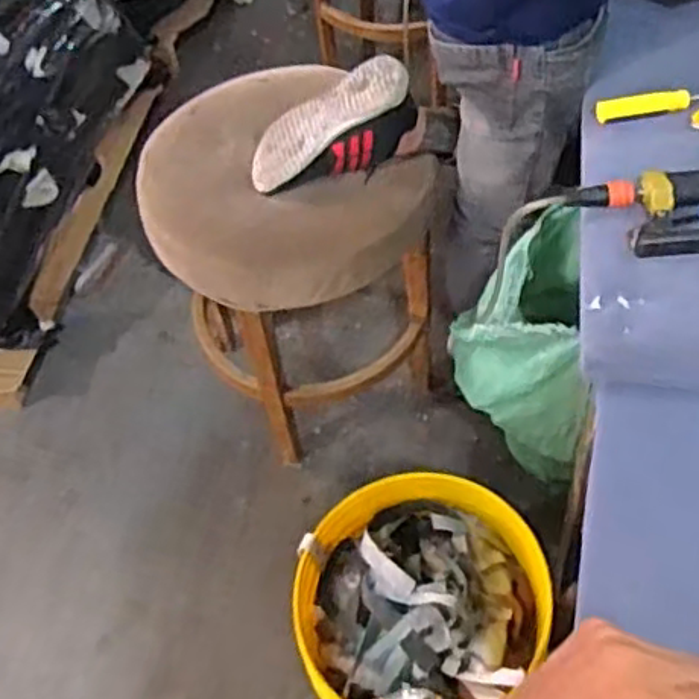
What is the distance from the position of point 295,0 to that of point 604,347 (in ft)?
6.682

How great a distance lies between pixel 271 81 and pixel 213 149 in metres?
0.155

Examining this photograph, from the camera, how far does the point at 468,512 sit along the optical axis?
1252 mm

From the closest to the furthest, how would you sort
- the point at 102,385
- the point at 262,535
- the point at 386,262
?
the point at 386,262
the point at 262,535
the point at 102,385

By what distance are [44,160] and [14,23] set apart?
0.283m

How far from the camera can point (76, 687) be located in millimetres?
1571

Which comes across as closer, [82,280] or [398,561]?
[398,561]

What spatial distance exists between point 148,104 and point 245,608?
4.010 ft

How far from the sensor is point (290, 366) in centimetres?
192.8

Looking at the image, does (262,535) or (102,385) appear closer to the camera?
(262,535)

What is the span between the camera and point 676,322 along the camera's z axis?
0.835 metres

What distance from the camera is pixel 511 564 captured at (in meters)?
1.234

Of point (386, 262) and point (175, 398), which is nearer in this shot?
point (386, 262)

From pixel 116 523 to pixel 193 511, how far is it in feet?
0.493

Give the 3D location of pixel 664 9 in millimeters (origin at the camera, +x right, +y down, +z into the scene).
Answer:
(442, -475, 1120)

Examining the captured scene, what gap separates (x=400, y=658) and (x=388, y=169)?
0.667 m

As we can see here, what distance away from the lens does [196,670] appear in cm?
157.3

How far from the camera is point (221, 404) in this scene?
5.704 feet

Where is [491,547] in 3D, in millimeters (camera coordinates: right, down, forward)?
(203, 275, 1232)

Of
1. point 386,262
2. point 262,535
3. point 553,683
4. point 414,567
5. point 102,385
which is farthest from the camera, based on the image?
point 102,385

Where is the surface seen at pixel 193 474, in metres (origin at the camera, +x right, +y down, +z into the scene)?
(-0.290, 0.231, 1.704)

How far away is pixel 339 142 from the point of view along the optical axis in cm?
120.3

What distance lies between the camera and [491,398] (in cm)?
119.8
